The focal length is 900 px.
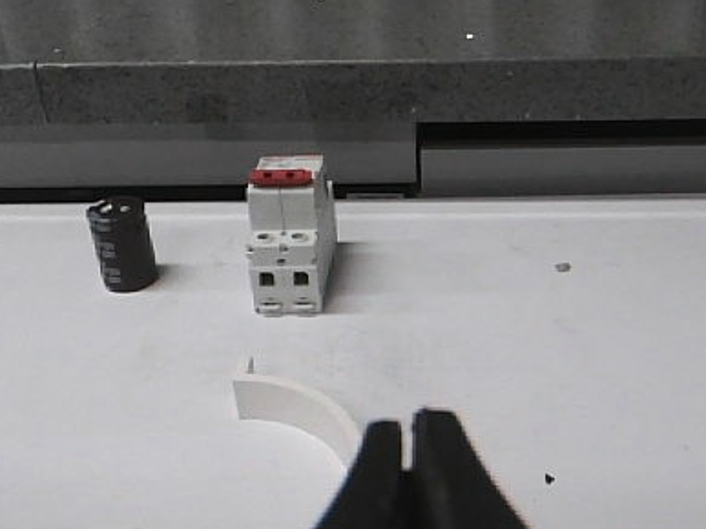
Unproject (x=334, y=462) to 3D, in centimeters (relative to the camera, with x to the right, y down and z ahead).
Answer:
(-0.7, 8.2, 37.8)

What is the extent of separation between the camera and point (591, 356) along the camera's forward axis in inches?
16.79

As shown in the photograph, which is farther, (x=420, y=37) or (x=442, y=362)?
(x=420, y=37)

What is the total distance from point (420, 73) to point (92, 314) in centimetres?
23.2

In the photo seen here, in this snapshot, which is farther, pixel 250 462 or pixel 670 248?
pixel 670 248

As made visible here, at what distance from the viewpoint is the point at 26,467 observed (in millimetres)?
389

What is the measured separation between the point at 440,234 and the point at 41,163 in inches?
10.41

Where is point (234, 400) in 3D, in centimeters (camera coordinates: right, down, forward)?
(-5.4, 6.2, 41.9)

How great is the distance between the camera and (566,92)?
1.737 ft

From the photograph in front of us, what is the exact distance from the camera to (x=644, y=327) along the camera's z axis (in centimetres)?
44.4

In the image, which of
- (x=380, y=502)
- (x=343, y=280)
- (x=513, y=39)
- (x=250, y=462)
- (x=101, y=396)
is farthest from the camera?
(x=513, y=39)

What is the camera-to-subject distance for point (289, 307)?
0.473m

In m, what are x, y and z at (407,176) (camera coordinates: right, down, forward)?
(0.036, -0.058, 0.588)

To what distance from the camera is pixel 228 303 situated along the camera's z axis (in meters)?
0.491

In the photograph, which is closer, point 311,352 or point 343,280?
point 311,352

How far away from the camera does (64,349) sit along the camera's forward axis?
0.463 metres

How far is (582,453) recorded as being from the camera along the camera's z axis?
36.9 cm

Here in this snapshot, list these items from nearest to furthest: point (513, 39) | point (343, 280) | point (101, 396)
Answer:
point (101, 396) < point (343, 280) < point (513, 39)

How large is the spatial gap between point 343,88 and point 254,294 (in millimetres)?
150

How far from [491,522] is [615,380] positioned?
341 millimetres

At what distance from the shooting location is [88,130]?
577 mm

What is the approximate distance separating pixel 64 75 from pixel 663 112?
36.2 cm

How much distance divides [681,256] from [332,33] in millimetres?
261
